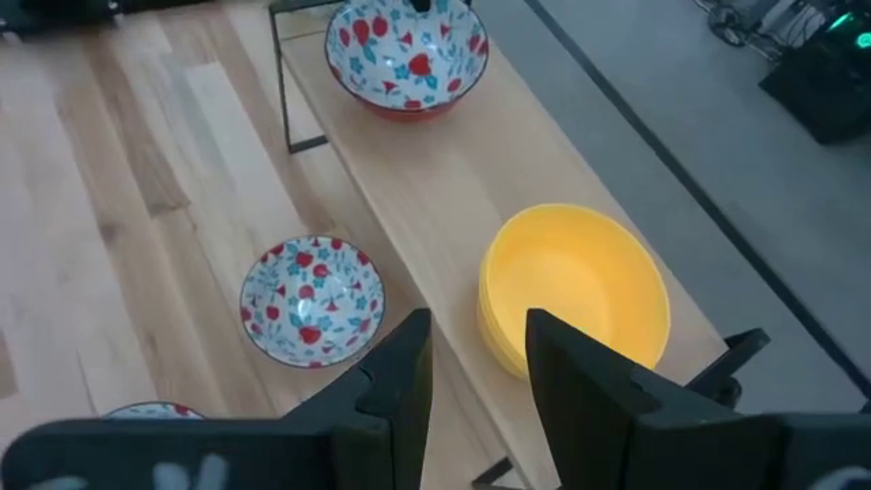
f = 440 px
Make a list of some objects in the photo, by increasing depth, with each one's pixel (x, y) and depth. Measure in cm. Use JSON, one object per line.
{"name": "yellow bowl", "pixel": [580, 266], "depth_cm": 31.7}
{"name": "wooden shelf", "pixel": [440, 189], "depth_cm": 34.7}
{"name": "floral patterned bowl", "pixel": [402, 63], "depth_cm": 36.7}
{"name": "floral patterned bowl", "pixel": [312, 301], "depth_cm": 42.6}
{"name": "black electronic device", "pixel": [825, 83], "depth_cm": 205.6}

